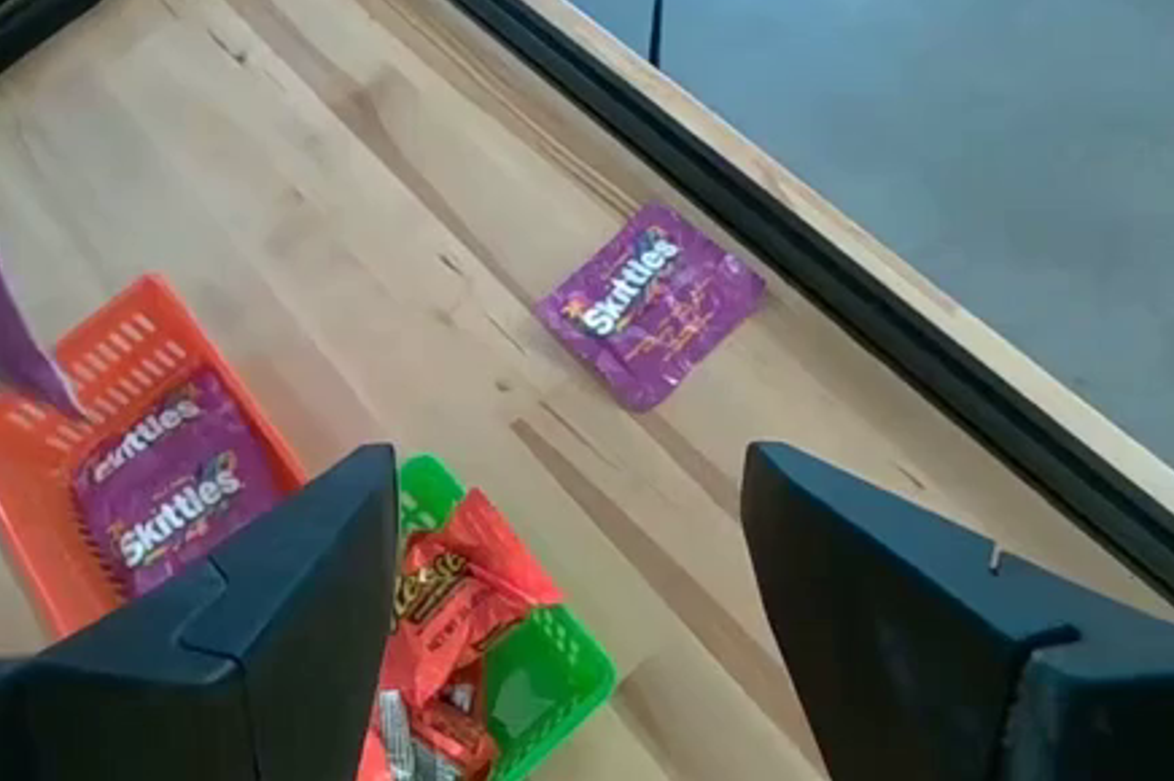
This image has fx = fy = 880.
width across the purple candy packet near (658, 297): 81 millimetres
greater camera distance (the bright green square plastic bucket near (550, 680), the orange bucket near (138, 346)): the orange bucket
